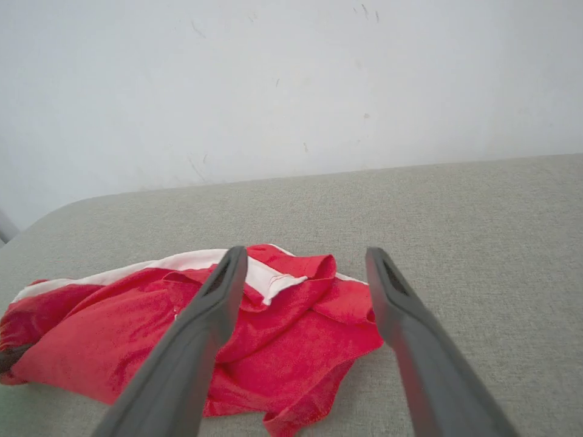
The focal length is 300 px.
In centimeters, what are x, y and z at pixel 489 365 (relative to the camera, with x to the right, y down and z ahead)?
(12.8, 9.5, 18.6)

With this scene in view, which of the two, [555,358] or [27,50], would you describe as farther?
[27,50]

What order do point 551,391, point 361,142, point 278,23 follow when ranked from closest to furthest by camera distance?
point 551,391 → point 278,23 → point 361,142

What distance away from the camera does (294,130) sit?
582 mm

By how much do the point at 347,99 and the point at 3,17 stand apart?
0.670 m

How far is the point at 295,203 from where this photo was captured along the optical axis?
396 millimetres

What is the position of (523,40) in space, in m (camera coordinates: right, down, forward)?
(0.346, -0.267, 0.416)

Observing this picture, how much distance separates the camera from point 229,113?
0.589 meters

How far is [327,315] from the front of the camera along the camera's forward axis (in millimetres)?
216

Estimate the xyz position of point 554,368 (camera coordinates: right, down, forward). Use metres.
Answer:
(0.166, 0.095, 0.176)

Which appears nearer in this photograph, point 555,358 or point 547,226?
point 555,358

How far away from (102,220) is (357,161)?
0.456 m

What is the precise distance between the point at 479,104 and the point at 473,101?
0.51 inches

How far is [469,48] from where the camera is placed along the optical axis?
0.439 metres

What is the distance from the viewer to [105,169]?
74.3 centimetres

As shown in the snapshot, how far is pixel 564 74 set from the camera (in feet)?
1.415

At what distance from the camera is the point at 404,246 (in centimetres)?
28.4

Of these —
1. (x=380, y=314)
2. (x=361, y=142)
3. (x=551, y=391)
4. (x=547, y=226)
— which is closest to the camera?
(x=380, y=314)

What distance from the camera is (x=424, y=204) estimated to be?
1.105 ft

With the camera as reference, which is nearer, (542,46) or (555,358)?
(555,358)

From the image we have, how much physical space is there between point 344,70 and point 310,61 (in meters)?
0.060

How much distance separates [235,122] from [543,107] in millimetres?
544

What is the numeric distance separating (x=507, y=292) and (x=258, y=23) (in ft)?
1.650
